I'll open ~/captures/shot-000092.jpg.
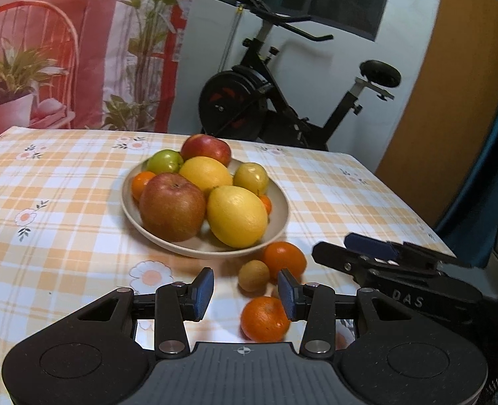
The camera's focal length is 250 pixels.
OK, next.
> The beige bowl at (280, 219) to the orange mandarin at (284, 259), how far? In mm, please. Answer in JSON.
{"estimate_mm": 71}
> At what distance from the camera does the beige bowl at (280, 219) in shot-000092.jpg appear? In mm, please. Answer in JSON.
{"estimate_mm": 283}
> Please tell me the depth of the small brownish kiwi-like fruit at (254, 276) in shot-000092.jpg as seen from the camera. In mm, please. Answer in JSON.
{"estimate_mm": 204}
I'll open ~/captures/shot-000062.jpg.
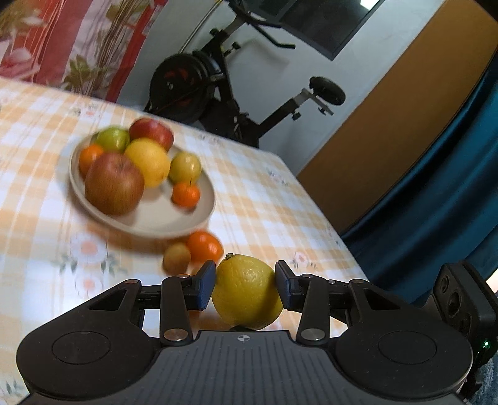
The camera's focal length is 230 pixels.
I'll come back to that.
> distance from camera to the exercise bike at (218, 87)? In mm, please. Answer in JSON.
{"estimate_mm": 1221}
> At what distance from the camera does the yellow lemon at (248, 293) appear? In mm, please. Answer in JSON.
{"estimate_mm": 146}
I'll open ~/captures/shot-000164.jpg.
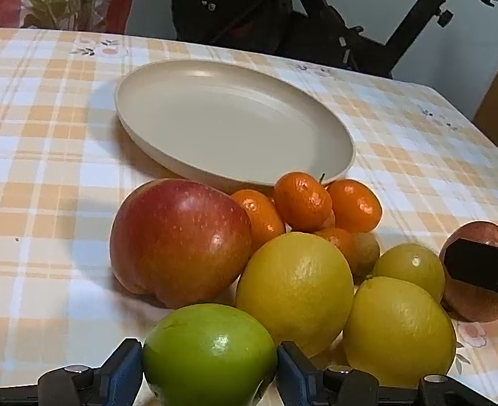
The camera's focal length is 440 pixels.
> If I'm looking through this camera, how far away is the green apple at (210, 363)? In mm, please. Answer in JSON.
{"estimate_mm": 125}
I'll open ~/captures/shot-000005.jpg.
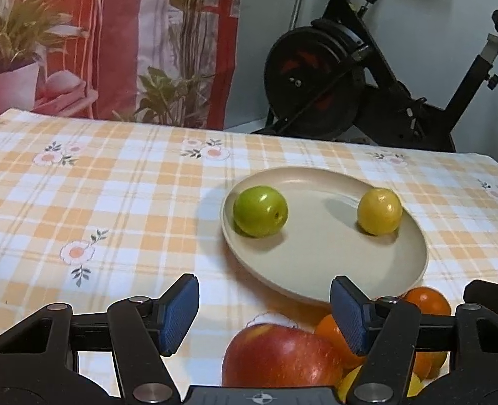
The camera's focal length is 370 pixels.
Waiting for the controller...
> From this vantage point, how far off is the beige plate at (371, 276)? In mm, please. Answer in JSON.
{"estimate_mm": 317}
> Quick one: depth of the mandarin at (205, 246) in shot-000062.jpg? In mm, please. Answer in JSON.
{"estimate_mm": 240}
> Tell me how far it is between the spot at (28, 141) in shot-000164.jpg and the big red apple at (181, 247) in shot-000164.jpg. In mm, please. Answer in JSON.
{"estimate_mm": 178}
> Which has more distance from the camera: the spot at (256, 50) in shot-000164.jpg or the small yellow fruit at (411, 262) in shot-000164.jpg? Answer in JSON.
{"estimate": "spot at (256, 50) in shot-000164.jpg"}
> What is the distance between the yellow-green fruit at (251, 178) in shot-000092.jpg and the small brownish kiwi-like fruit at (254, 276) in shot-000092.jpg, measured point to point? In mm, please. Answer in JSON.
{"estimate_mm": 135}
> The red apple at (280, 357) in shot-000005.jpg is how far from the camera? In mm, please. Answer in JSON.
{"estimate_mm": 184}
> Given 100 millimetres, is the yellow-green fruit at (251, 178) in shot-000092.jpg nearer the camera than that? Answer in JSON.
{"estimate": false}
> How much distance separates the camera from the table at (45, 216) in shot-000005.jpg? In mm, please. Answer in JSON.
{"estimate_mm": 327}
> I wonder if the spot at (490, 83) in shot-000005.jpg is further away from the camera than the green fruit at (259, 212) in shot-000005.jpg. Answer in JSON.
{"estimate": true}
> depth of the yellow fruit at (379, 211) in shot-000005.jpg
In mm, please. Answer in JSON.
{"estimate_mm": 347}
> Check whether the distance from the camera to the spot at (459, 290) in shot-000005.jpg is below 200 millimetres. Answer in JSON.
{"estimate": false}
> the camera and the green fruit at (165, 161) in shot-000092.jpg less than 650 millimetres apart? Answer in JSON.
{"estimate": true}
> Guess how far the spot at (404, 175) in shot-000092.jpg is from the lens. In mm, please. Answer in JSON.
{"estimate_mm": 748}
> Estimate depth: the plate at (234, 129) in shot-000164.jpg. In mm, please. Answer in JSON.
{"estimate_mm": 368}
